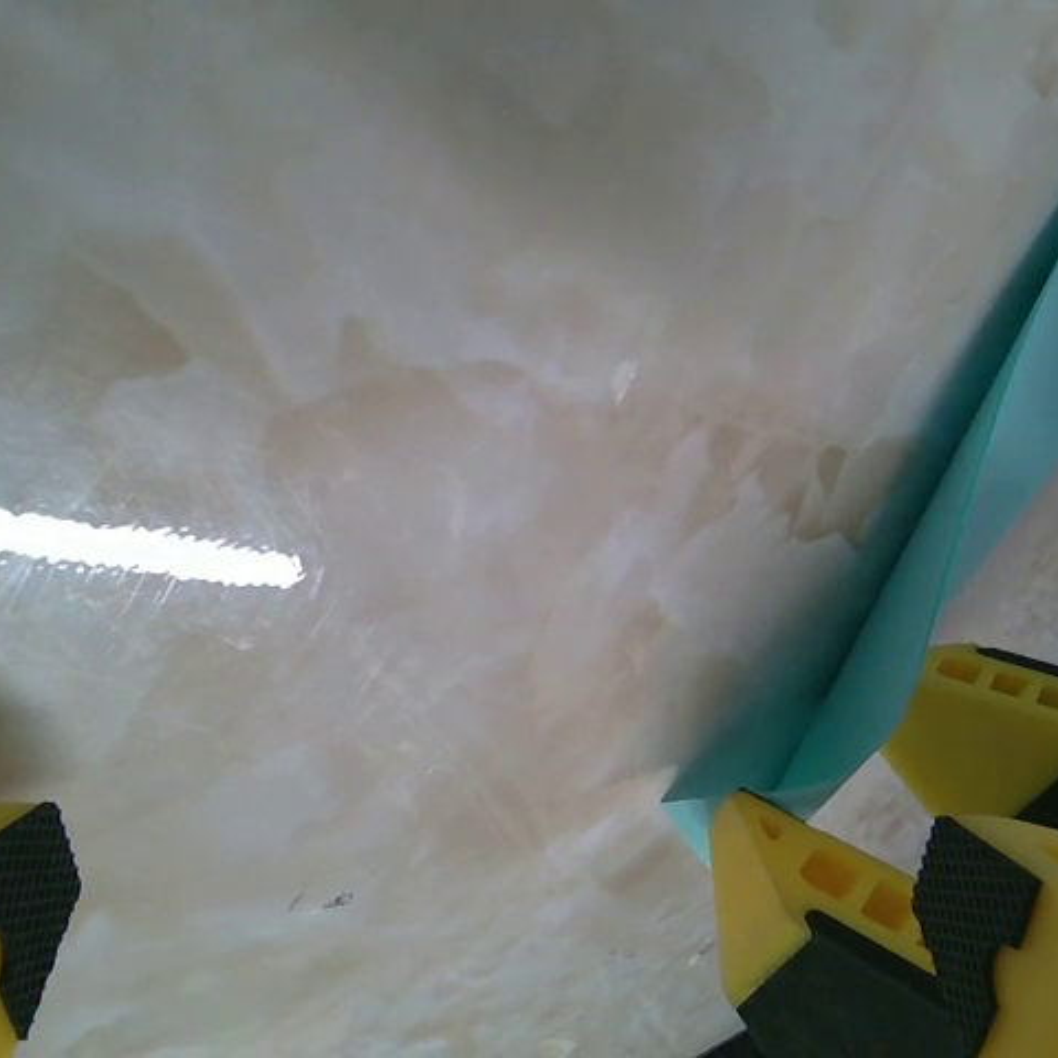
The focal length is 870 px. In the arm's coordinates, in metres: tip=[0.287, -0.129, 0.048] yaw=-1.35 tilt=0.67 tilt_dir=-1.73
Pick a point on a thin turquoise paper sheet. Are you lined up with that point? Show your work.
Thin turquoise paper sheet: pixel (1030, 419)
Where the gripper would land if lowered straight down: (338, 655)
Offset right in the image ≈ 0.184 m
Offset up in the image ≈ -0.026 m, ignoring height (the point only appears above the landing spot because of the viewpoint)
Image right, in the arm's axes = (cos(yaw), sin(yaw)) = (cos(-1.35), sin(-1.35)) = (0.219, -0.976)
Image up, in the arm's axes = (-sin(yaw), cos(yaw)) = (0.976, 0.219)
Move = offset right * image right + offset up * image up = 0.184 * (0.219, -0.976) + (-0.026) * (0.976, 0.219) = (0.015, -0.185) m
Target = tip + move = (0.287, -0.129) + (0.015, -0.185) = (0.302, -0.314) m
Length of the move = sqrt(0.015^2 + (-0.185)^2) = 0.186 m
Lined up (within 0.02 m)? 0.186 >= 0.02, so no
